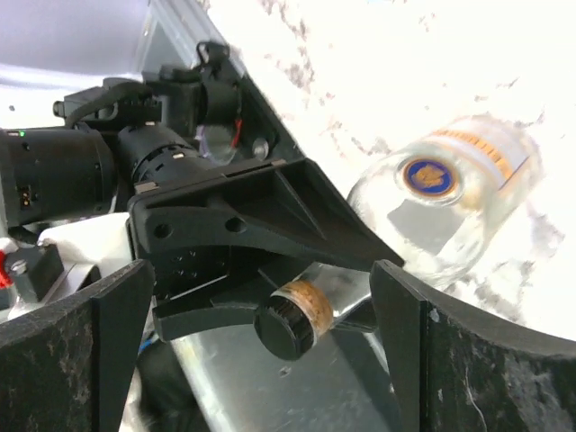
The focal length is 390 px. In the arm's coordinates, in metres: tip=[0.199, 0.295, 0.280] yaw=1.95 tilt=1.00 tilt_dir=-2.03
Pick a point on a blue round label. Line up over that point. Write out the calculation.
Blue round label: at (429, 175)
Spot straight below the gripper: (354, 239)
Offset right in the picture: about 0.009 m
Offset up in the picture: about 0.028 m
Picture right, in the arm's axes = (cos(yaw), sin(yaw)) = (cos(1.95), sin(1.95)) = (-0.370, 0.929)
Picture up, in the arm's axes = (-sin(yaw), cos(yaw)) = (-0.929, -0.370)
Move = offset right * picture right + offset up * picture up = 0.009 * (-0.370, 0.929) + 0.028 * (-0.929, -0.370) = (-0.029, -0.002) m
New position = tip + move = (0.199, 0.295) + (-0.029, -0.002) = (0.170, 0.293) m
Distance to move = sqrt((-0.029)^2 + (-0.002)^2) = 0.029 m
Lined up to begin with (within 0.02 m)? 0.029 >= 0.02, so no
